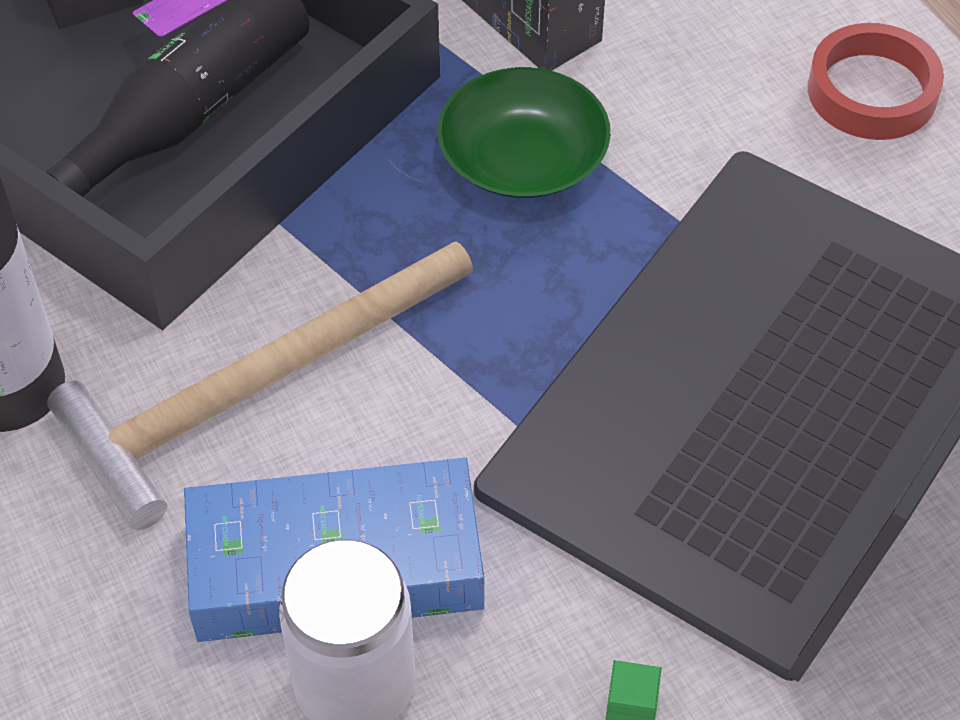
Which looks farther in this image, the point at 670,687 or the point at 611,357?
the point at 611,357

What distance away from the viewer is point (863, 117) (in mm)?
1315

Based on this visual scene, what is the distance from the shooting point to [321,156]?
1284 mm

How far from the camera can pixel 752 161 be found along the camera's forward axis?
1.304 m

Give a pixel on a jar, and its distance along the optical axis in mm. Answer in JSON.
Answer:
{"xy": [348, 633], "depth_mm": 975}

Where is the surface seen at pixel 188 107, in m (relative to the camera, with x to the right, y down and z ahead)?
(-0.207, -0.179, 1.289)

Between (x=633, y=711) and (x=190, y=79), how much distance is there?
0.553 metres

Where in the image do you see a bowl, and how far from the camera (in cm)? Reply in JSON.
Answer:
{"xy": [524, 132], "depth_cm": 133.0}

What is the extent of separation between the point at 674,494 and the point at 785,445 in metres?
0.082

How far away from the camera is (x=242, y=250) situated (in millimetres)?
1263

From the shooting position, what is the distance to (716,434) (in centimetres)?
116.8

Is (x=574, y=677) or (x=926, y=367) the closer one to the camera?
(x=574, y=677)

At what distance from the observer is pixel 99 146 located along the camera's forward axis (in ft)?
4.150

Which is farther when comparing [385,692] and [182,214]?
[182,214]

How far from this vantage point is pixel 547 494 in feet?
3.753

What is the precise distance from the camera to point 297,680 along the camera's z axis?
1031 millimetres

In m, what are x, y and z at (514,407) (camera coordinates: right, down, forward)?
(0.023, 0.031, 1.195)

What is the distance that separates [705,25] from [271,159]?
377mm

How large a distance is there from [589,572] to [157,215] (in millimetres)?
410
